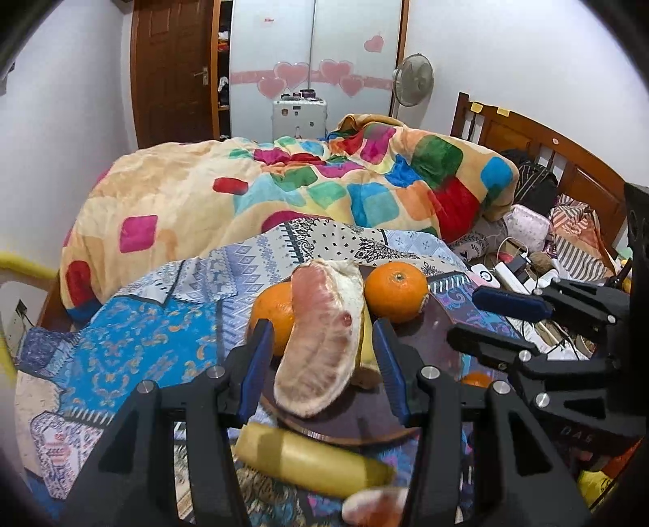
Prompt: Answer this for the image: the pomelo wedge located at (324,336) closer to the camera than the colourful quilt located at (308,190)? Reply YES or NO.
Response: YES

Prompt: Answer this for the image: the spot at (358,111) closer to the camera than the spot at (297,230)? Reply YES or NO.
Response: NO

Prompt: Answer this for the image: the spot at (338,286) closer to the camera than the spot at (320,114)? Reply YES or NO.
Response: YES

